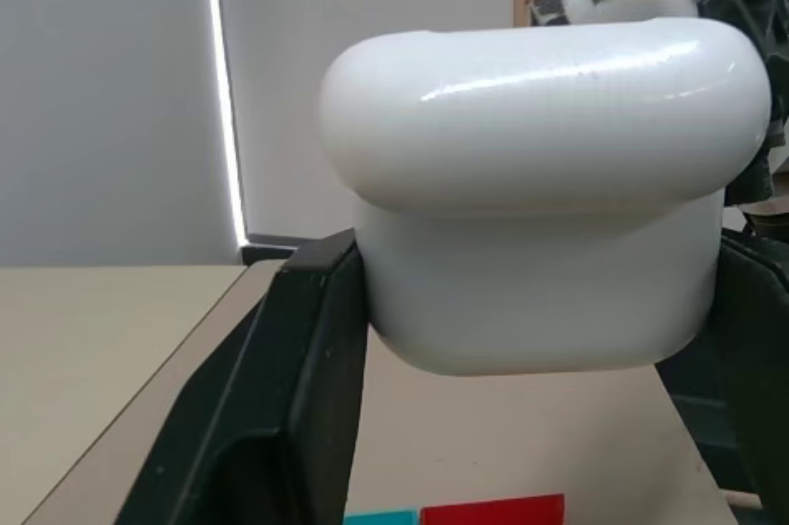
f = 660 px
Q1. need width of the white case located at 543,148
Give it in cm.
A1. 4.6

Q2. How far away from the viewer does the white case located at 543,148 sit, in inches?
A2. 2.8

